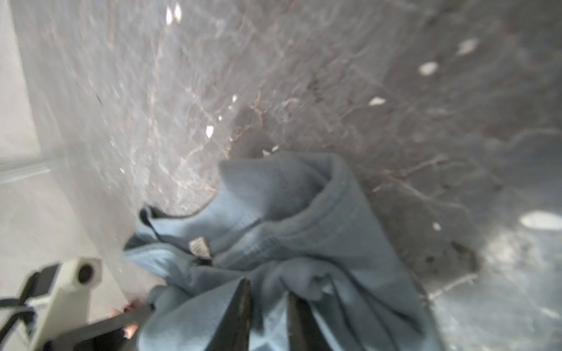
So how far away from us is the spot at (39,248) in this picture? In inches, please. About 19.6 inches.
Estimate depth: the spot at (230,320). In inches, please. About 2.6 inches.
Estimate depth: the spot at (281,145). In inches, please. The spot at (281,145) sits about 3.3 inches away.
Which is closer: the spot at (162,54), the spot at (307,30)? The spot at (307,30) is closest.
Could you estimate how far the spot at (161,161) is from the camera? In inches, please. That's 5.9 inches.
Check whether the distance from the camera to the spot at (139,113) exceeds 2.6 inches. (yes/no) yes
